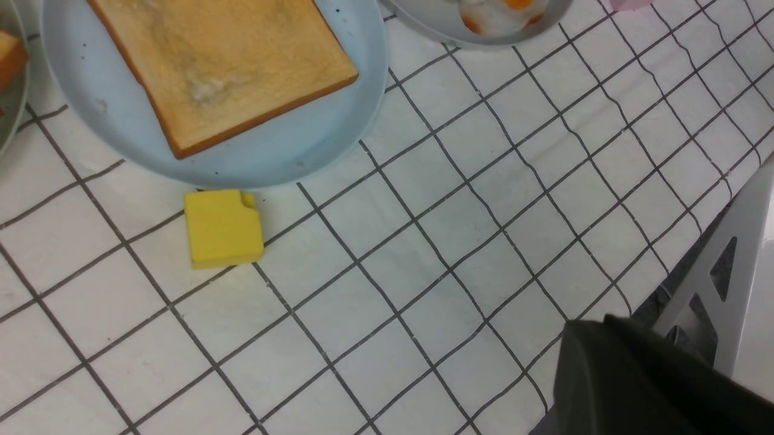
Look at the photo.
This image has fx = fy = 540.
If the photo were flipped vertically, which side would the top slice at (232,59) be on, left or right?
Answer: left
If the centre marker had to be moved to sit on the yellow cube at (221,213), should the marker go right or left?
Answer: left
If the photo is revealed on screen with an upward wipe, which of the yellow cube at (221,213) or the top slice at (232,59) shows up first?
Answer: the yellow cube
